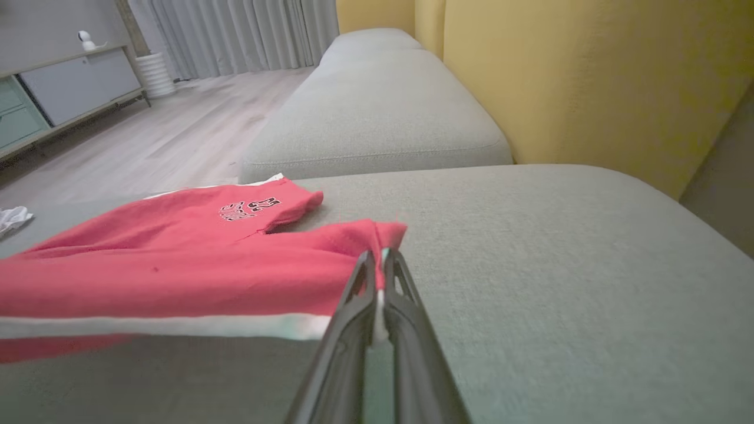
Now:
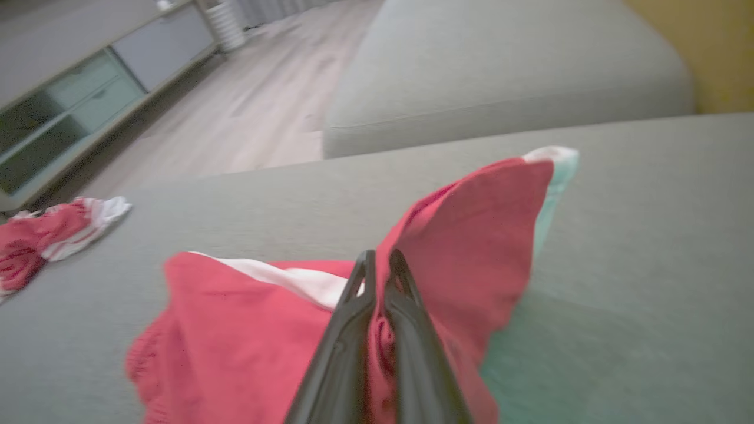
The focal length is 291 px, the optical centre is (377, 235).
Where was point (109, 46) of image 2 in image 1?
[18, 74]
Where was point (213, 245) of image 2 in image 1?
hidden
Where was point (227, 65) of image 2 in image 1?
[150, 111]
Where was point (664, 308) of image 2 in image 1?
[439, 255]
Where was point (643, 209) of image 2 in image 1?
[442, 208]
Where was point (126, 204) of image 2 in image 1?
[29, 213]
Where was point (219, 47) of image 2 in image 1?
[144, 93]
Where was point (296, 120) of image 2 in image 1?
[218, 166]
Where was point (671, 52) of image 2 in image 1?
[495, 129]
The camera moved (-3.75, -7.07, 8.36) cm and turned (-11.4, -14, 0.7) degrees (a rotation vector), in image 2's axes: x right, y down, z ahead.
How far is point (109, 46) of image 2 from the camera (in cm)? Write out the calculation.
Same point in image 1: (18, 74)
Lens distortion: too large to triangulate
Depth ≈ 165.0 cm
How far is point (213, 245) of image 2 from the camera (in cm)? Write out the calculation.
Same point in image 1: hidden, so can't triangulate
Depth ≈ 28.4 cm
